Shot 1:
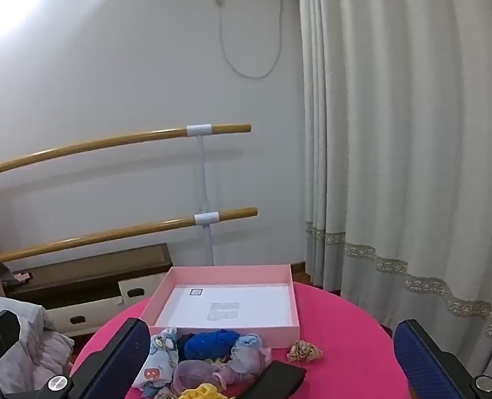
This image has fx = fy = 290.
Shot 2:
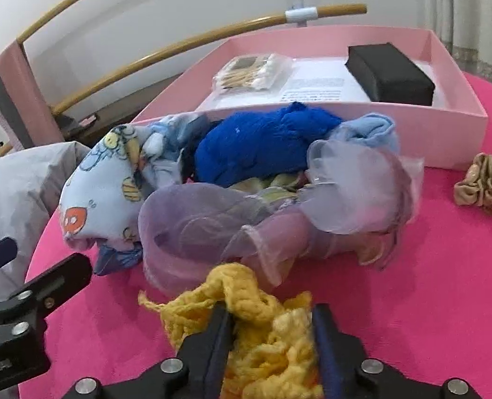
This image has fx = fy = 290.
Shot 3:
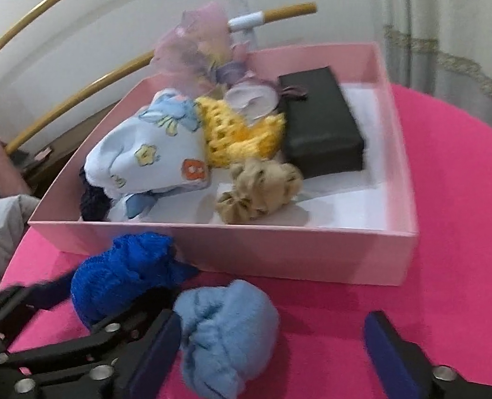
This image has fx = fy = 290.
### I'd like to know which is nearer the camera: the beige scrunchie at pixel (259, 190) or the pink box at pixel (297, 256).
pink box

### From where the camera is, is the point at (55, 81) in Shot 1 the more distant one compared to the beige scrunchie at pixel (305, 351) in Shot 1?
Yes.

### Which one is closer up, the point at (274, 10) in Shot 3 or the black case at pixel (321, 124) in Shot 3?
black case at pixel (321, 124) in Shot 3

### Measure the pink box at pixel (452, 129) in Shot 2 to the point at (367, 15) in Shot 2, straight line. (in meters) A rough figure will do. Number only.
1.57

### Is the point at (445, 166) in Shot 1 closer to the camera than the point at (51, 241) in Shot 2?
No.

